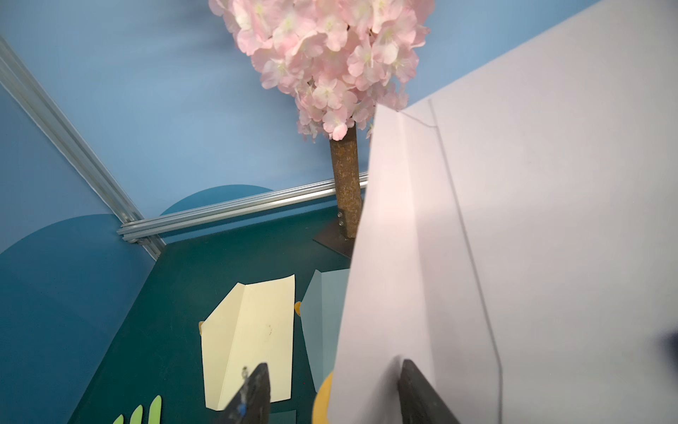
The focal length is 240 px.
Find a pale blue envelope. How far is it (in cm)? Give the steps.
Pixel: (323, 315)
Edge pixels: (311, 374), (327, 271)
Span in pixels = √((327 − 311)² + (374 − 271)²) = 104 px
Actual span ≈ 18.0 cm
Distance from the camera = focal length × actual span ÷ span in pixels = 240 × 18.0 ÷ 104 = 41.5 cm
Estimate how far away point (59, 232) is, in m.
0.448
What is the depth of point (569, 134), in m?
0.082
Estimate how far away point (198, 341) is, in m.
0.425
